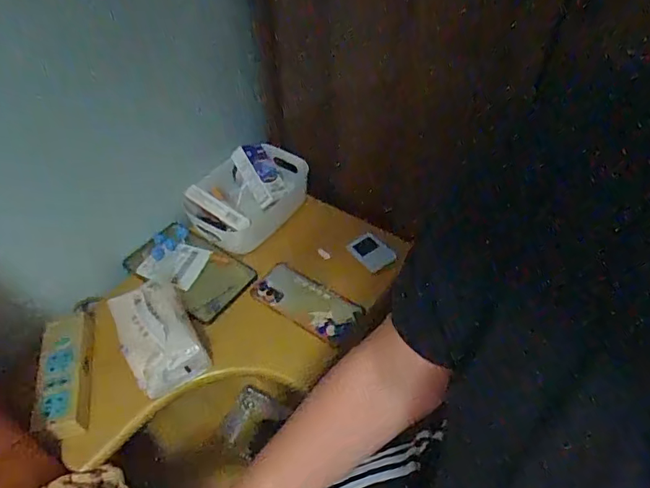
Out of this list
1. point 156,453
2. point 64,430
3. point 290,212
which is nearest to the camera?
point 64,430

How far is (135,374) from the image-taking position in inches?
24.74

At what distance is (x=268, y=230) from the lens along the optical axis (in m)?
0.793

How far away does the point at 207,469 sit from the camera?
711 millimetres

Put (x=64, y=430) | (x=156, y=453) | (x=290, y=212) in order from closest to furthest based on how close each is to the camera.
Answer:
(x=64, y=430) → (x=156, y=453) → (x=290, y=212)

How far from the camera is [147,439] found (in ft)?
2.272

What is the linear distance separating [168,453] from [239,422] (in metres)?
0.110

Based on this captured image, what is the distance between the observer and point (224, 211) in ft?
2.442

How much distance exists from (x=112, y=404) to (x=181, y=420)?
123 millimetres

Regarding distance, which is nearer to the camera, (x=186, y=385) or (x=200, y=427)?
(x=186, y=385)

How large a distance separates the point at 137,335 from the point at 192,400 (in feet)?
0.553

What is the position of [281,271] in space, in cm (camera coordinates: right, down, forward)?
(-6.8, 4.3, 74.3)

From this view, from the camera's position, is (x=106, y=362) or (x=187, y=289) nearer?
(x=106, y=362)

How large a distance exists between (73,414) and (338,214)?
0.513 m

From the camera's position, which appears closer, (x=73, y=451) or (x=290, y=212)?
(x=73, y=451)

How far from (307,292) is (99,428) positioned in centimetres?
32.8

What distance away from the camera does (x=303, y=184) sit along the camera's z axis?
83.5 cm

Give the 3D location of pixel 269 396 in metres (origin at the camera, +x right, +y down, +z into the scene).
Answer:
(-0.089, 0.243, 0.764)

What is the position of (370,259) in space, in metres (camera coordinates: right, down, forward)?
(0.073, 0.024, 0.770)

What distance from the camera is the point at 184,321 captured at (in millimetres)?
643

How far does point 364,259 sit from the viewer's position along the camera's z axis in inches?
30.24

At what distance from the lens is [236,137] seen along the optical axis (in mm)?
798

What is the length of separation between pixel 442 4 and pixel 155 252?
1.794ft
